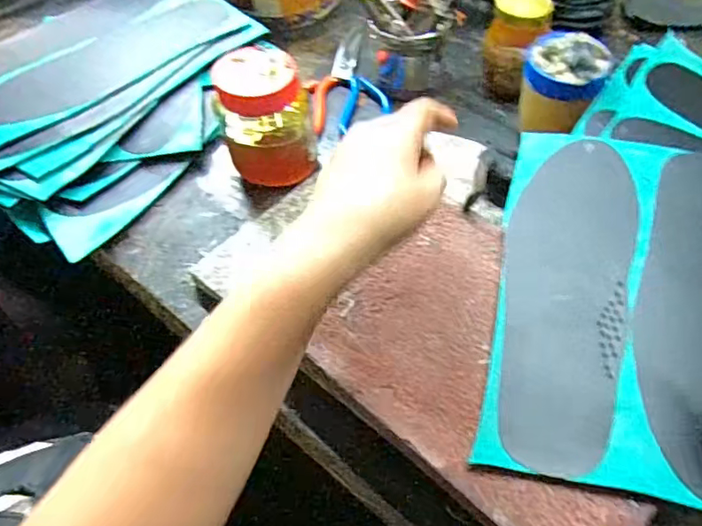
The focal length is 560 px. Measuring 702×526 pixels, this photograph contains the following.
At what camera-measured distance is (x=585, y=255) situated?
1.297 ft

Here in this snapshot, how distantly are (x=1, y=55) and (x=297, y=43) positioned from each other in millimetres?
308

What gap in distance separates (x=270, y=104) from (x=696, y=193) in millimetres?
351

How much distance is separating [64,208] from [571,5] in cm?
59.9

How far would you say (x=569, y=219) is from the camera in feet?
1.36

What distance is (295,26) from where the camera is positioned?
27.80 inches

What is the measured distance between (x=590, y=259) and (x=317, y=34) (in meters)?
0.47

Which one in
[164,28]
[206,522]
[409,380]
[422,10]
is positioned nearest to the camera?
[206,522]

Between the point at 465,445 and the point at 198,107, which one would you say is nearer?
the point at 465,445

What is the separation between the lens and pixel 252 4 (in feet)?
2.27

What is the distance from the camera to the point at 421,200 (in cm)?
32.1

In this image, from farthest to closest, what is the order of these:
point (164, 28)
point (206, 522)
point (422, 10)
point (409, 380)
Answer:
point (164, 28) > point (422, 10) > point (409, 380) > point (206, 522)

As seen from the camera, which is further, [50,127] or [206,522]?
[50,127]

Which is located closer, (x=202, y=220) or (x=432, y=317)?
(x=432, y=317)

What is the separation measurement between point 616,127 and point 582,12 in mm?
282

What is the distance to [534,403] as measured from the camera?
13.29 inches

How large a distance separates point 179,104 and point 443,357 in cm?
38.4

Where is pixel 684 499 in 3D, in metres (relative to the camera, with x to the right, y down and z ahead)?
(0.188, 0.134, 0.291)

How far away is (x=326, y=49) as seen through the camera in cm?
67.9

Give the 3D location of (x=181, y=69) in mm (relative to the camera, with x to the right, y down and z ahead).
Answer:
(-170, -197, 595)

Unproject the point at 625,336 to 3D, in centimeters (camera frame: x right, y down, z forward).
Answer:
(18.6, 5.0, 35.6)

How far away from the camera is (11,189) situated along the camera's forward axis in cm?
52.0

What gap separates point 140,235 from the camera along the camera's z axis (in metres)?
0.52
